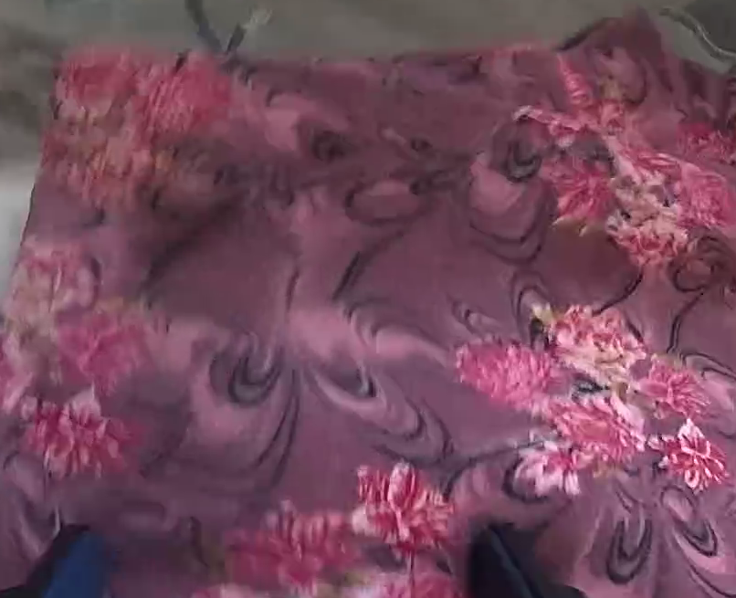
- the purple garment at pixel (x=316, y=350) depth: 4.8 inches
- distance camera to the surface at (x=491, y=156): 5.9 inches
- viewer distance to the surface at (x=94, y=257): 5.0 inches
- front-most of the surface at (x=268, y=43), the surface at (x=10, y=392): the surface at (x=10, y=392)
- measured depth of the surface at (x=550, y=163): 5.9 inches
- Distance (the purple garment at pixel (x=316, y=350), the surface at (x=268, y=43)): 3.6 inches
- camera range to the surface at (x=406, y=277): 5.3 inches
